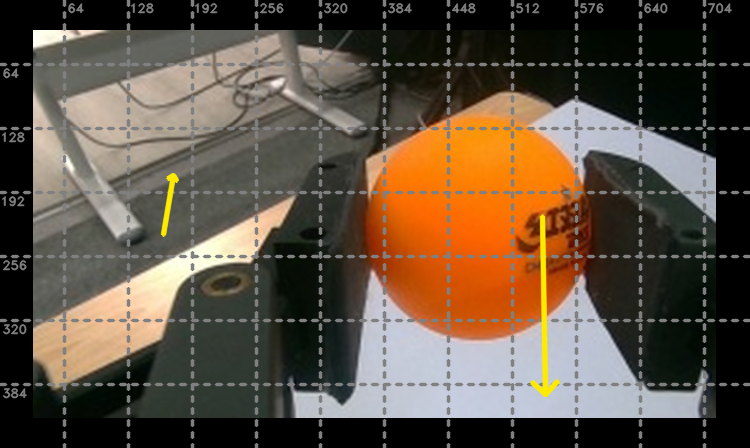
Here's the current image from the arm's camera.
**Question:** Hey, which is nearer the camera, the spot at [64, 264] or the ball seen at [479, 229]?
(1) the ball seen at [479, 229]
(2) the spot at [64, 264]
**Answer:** 1

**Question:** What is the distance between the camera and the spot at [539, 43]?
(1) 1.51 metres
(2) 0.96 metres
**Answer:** 1

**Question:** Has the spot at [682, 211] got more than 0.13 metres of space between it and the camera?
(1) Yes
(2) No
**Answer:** 2

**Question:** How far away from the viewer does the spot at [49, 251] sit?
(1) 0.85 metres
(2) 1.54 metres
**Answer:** 2

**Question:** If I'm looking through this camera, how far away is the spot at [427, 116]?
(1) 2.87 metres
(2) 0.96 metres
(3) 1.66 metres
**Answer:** 3

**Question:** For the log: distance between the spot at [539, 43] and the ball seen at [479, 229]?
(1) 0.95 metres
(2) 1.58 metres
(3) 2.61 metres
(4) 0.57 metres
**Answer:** 2

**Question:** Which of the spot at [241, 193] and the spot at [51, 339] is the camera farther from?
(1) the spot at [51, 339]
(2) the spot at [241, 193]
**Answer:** 2

